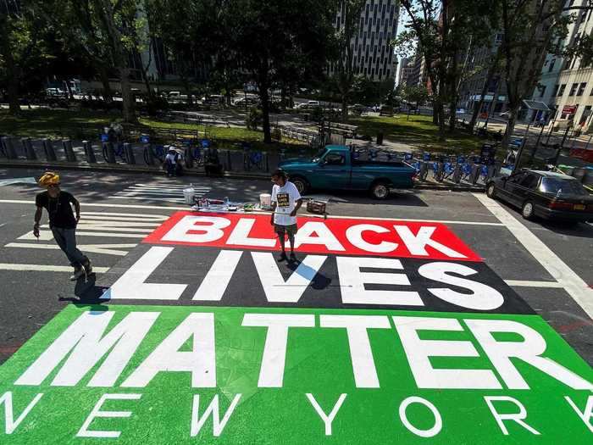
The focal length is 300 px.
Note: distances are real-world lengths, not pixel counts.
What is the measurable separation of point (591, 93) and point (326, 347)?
62607 mm

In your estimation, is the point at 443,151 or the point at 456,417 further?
the point at 443,151

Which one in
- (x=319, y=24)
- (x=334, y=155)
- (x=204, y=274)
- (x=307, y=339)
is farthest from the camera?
(x=319, y=24)

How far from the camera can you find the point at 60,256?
255 inches

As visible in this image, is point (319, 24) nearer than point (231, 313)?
No

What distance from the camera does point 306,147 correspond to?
19.3 metres

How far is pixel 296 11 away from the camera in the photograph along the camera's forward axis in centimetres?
1473

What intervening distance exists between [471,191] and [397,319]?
10953mm

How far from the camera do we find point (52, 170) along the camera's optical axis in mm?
13016

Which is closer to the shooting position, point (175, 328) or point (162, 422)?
point (162, 422)

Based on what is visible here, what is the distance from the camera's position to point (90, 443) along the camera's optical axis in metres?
3.08

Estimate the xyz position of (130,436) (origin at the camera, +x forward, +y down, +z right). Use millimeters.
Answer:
(3156, 2229, -1738)

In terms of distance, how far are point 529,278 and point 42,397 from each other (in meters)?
8.66

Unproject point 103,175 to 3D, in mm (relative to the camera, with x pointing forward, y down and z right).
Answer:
(12977, -2000, -8272)

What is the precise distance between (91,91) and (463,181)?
60.6 metres

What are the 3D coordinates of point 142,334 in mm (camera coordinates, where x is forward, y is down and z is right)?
(4480, 1657, -2279)

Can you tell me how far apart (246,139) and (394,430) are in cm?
2069

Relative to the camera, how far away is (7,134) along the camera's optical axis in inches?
746

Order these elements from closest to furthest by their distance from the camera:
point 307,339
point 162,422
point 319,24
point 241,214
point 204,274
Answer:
point 162,422 → point 307,339 → point 204,274 → point 241,214 → point 319,24

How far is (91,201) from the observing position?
32.7ft

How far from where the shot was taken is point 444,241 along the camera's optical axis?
26.7 feet

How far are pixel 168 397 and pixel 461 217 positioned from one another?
9.93 metres

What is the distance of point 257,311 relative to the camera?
507 cm
